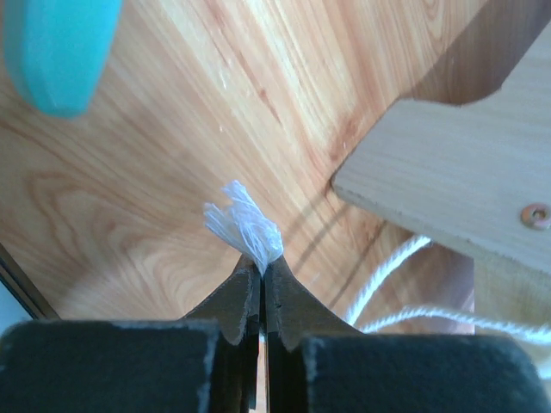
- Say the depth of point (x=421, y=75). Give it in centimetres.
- 24.0 centimetres.
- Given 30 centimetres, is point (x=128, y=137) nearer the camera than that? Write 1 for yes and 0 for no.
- 1
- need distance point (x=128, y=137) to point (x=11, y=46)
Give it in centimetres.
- 4.6 centimetres.
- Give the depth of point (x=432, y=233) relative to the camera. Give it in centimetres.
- 17.3 centimetres.
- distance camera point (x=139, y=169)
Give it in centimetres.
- 13.2 centimetres.
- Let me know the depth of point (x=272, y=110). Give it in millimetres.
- 165 millimetres.
